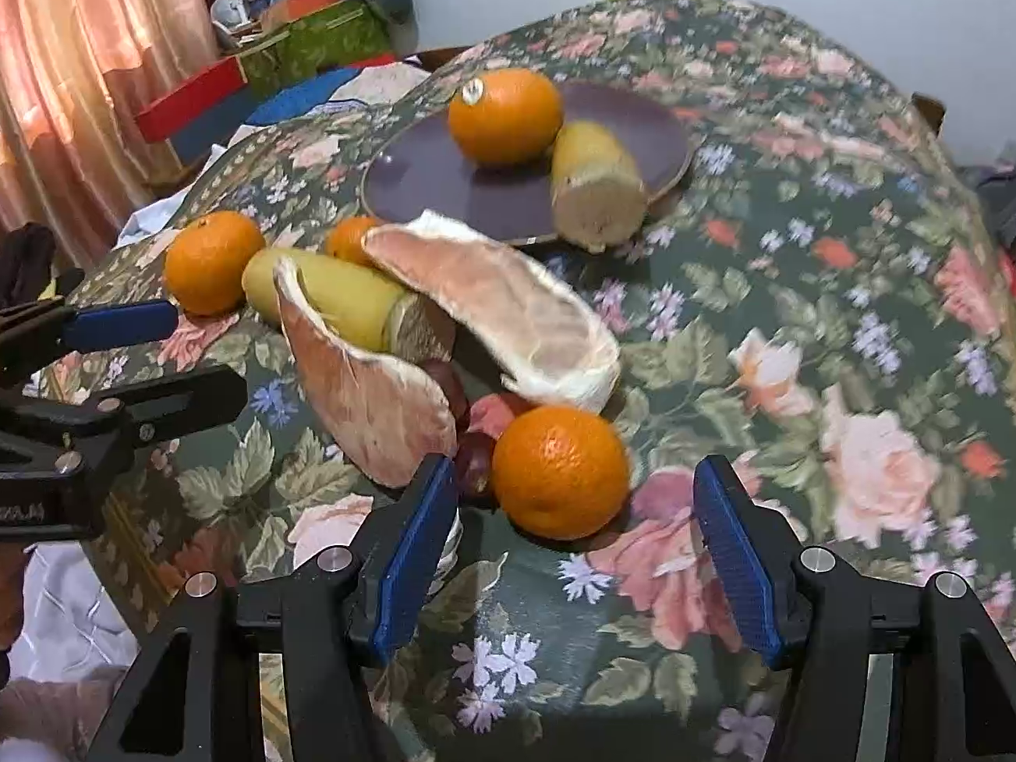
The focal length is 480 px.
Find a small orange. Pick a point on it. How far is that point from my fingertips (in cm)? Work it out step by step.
Where the fingertips would meet: pixel (576, 481), depth ~ 12.9 cm
Small orange: pixel (557, 466), depth ~ 11.2 cm
Ahead = object depth - fingertip depth = 11.2 - 12.9 = -1.7 cm
Right of the fingertips ~ -0.5 cm
Down from the fingertips ~ -0.9 cm
Straight-line distance = sqrt(ahead**2 + right**2 + down**2) = sqrt((-1.7)**2 + (-0.5)**2 + (-0.9)**2) = 2.0 cm
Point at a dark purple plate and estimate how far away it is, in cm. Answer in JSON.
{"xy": [419, 174], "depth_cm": 26.9}
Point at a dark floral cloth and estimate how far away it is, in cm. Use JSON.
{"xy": [813, 314], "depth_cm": 18.2}
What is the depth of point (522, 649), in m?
0.105
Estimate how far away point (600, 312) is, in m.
0.186
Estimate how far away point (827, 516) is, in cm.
13.3
